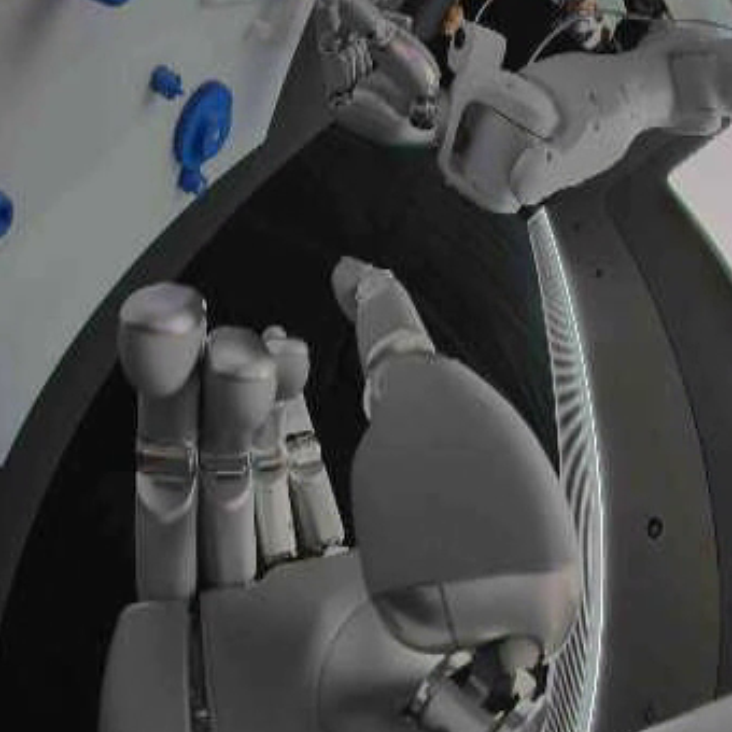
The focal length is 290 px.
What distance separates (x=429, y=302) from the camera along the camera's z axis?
1.103 metres

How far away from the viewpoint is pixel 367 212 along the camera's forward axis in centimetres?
108.3

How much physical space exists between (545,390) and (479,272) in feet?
2.212

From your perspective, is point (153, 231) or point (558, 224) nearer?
point (153, 231)

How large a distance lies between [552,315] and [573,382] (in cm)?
48.0

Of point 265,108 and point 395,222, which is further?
point 395,222

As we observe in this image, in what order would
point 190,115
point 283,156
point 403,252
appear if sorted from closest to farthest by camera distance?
point 190,115, point 283,156, point 403,252

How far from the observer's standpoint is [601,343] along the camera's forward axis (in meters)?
1.390

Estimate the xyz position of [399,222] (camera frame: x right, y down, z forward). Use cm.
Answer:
(14.6, -48.9, 117.3)

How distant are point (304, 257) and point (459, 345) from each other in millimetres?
661

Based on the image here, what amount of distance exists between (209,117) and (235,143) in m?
0.098

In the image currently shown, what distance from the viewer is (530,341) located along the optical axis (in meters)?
1.556

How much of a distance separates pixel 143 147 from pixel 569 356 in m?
2.015

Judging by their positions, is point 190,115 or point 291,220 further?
point 291,220

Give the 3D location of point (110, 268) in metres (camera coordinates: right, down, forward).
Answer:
(-0.185, -0.060, 0.154)

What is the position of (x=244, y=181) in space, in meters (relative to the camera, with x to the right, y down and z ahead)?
(-0.167, -0.209, 0.351)

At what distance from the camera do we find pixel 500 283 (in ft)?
5.046

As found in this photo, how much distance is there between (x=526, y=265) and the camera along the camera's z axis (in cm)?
191.5

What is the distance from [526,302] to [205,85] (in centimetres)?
193.0

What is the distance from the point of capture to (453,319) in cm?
115.7

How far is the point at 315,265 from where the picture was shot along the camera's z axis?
0.860 meters

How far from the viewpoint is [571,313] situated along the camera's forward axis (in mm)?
1649

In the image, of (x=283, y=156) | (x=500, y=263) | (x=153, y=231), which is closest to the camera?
(x=153, y=231)
